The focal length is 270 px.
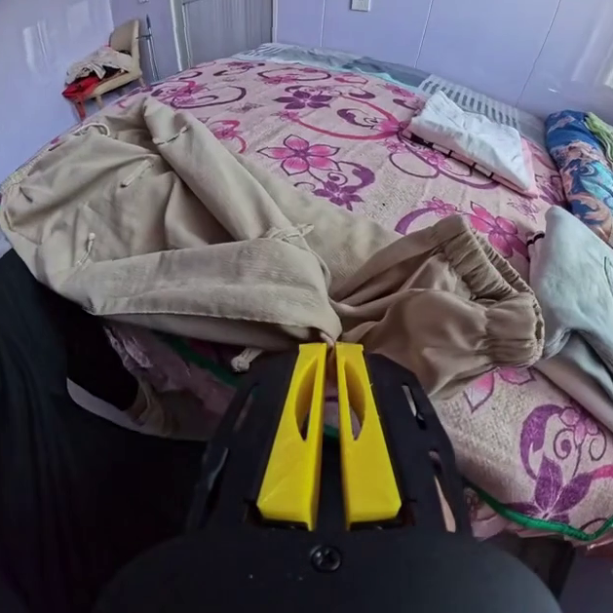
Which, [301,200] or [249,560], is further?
[301,200]

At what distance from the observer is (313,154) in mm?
461

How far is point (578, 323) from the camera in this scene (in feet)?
0.612

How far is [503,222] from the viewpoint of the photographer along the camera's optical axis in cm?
39.5

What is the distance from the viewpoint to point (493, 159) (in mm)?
441

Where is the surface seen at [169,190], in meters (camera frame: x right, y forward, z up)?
(-0.185, 0.335, 0.159)

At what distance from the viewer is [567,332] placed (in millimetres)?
199

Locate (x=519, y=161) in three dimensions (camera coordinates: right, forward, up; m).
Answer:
(0.500, 0.498, 0.379)

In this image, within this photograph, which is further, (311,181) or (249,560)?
(311,181)

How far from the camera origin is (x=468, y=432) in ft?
0.701

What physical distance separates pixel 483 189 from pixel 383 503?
592mm

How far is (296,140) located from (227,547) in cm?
57.9

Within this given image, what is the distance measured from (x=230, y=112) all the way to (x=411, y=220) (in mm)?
542

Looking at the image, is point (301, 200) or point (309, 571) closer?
point (309, 571)

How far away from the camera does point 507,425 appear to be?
21.2cm

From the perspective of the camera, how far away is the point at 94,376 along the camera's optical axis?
519 millimetres

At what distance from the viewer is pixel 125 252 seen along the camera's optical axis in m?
0.328

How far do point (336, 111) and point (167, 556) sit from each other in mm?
767

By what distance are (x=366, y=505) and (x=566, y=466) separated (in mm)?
335

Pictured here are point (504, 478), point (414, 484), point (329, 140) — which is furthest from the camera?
point (329, 140)

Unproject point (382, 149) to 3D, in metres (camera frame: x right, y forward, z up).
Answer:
(0.139, 0.483, 0.310)

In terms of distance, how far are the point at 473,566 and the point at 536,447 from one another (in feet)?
0.934

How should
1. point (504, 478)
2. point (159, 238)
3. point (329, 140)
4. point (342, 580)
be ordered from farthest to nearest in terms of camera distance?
point (329, 140), point (159, 238), point (504, 478), point (342, 580)
